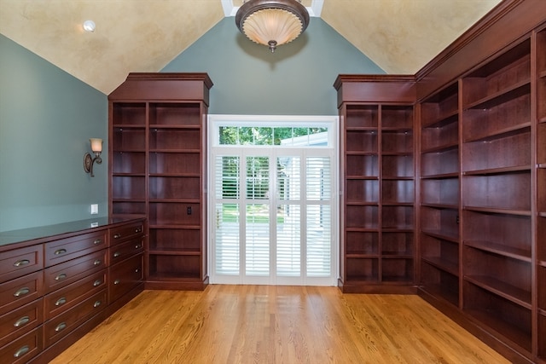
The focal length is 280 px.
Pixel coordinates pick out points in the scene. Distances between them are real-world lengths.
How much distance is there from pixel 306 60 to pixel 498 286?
3375 mm

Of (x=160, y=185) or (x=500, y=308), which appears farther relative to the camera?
(x=160, y=185)

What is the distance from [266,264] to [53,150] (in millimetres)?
2788

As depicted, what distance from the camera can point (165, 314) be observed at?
293cm

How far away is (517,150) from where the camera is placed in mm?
2490

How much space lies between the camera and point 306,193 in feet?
12.7

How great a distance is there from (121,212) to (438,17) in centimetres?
440

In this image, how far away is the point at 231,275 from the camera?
3879 mm

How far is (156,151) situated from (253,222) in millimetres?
1608

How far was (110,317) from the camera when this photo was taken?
2.86 m

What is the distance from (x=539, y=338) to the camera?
1.95m

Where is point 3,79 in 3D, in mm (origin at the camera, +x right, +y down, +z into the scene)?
(-2212, -841, 2291)

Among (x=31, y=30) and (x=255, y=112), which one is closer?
(x=31, y=30)

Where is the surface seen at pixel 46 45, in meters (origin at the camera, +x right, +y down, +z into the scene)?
(-2.11, -1.27, 2.59)

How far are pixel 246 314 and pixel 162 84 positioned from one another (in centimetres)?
301

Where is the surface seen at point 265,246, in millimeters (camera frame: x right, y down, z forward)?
(-101, 903, 3885)

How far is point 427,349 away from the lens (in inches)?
92.2

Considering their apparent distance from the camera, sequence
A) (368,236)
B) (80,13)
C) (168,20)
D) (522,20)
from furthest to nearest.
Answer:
(368,236) → (168,20) → (80,13) → (522,20)

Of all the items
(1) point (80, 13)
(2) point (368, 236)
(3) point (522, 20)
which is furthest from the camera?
(2) point (368, 236)

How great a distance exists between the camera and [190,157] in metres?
3.93

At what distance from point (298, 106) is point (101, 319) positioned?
3.37m

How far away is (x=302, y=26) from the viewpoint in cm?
257

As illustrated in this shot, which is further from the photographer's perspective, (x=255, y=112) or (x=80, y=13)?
(x=255, y=112)
